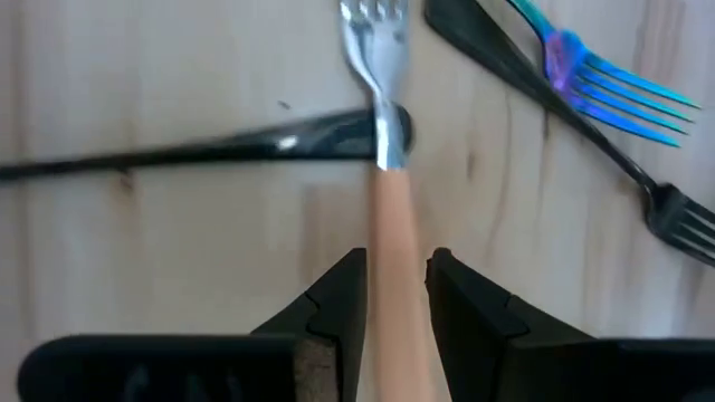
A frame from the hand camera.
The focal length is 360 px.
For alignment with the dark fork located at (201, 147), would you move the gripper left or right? Left
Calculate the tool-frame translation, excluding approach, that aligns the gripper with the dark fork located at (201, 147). Left by 5.9cm, up by 3.3cm
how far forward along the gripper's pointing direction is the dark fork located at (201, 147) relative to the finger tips About 1.2cm
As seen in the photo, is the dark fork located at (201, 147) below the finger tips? No
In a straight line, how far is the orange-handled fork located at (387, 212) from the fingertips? About 2.6cm
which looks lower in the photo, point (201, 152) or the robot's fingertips The robot's fingertips
